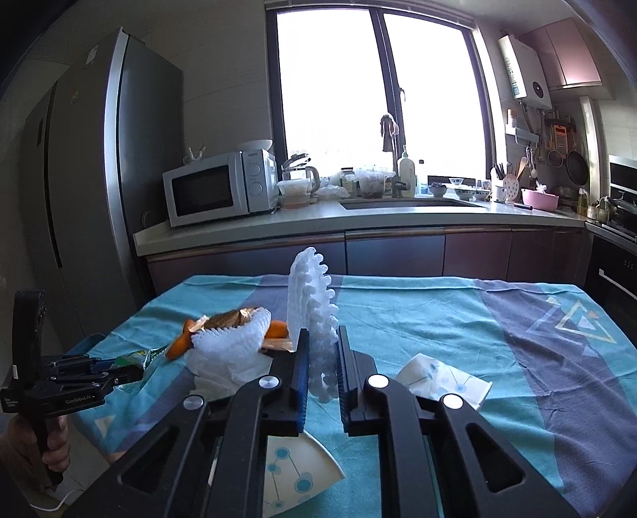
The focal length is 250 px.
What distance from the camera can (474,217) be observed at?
0.711 metres

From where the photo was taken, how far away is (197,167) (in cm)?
81.3

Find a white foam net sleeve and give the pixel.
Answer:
(311,295)

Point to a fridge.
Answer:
(100,179)

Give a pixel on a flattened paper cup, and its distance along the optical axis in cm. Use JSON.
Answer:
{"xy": [442, 379], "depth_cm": 17.7}

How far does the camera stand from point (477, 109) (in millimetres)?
1122

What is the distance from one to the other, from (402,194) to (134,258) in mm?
1248

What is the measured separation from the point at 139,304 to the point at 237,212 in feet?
1.716

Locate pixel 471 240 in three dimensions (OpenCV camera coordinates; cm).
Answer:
(53.5, -12.4, 73.8)

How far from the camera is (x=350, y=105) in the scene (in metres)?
1.147

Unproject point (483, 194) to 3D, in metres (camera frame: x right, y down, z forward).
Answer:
(0.910, -0.453, 1.085)

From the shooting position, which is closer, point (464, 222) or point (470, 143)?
point (464, 222)

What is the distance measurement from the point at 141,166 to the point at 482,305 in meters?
1.180

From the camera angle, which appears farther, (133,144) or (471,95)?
(471,95)

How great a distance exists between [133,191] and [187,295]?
605mm

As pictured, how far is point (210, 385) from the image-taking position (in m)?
0.213

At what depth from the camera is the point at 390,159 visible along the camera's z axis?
4.157 feet

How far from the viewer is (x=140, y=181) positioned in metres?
0.734

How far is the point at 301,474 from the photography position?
117 mm

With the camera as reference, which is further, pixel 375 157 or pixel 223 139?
pixel 375 157
